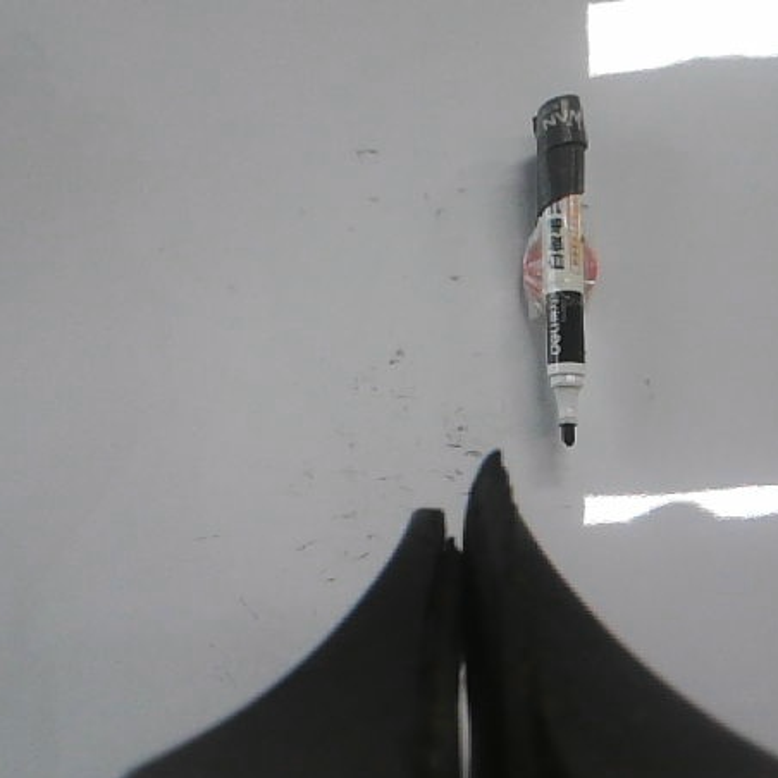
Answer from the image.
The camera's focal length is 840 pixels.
width (the marker) (centimetres):
1.6
the marker range from camera (centimetres):
33.7
the marker length estimate (centimetres):
13.9
